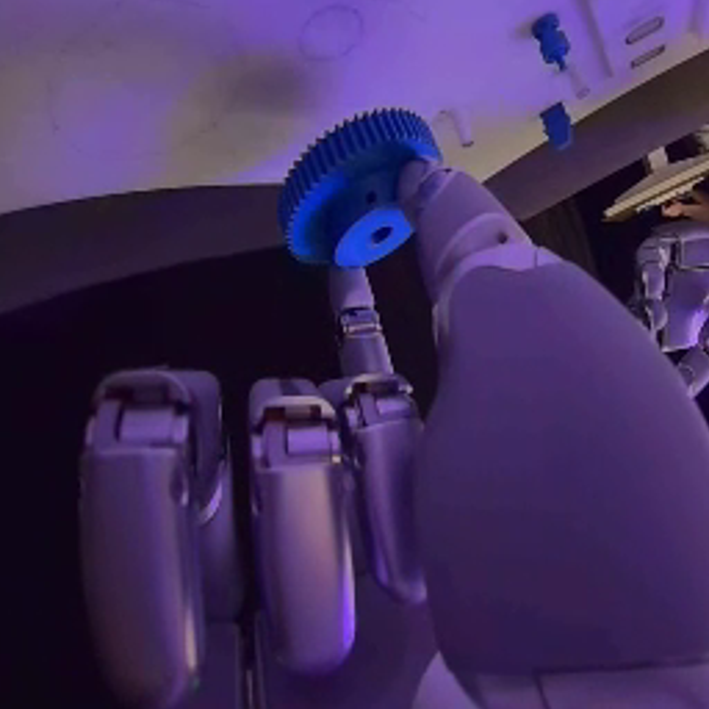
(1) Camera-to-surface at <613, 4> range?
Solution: 4.2 inches
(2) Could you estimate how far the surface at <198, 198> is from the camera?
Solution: 7.2 inches
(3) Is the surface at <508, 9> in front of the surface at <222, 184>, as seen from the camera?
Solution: yep
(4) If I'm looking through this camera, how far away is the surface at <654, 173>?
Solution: 42.4 inches
